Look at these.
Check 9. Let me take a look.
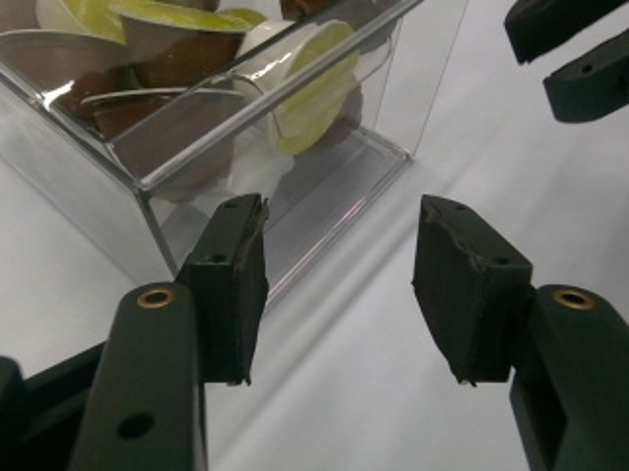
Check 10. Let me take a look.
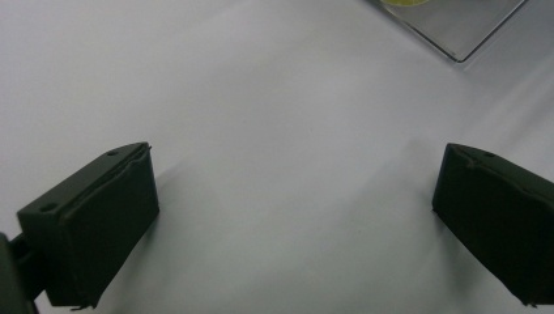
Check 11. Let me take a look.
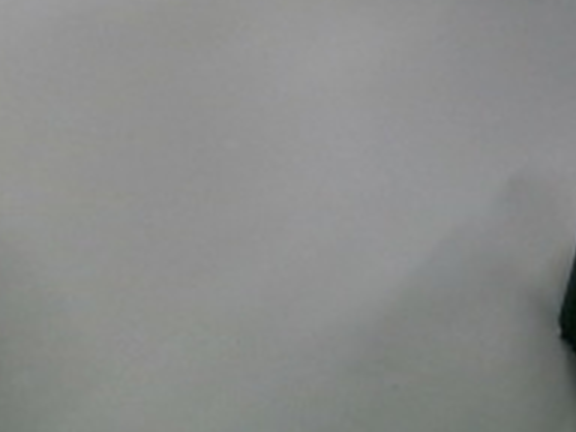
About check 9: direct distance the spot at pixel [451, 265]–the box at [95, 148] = 8.3 centimetres
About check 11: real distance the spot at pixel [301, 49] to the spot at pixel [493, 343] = 5.8 centimetres
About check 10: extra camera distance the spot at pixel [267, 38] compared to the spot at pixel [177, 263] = 4.0 centimetres
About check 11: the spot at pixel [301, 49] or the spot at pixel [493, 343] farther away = the spot at pixel [301, 49]
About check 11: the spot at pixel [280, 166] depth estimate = 10.7 centimetres
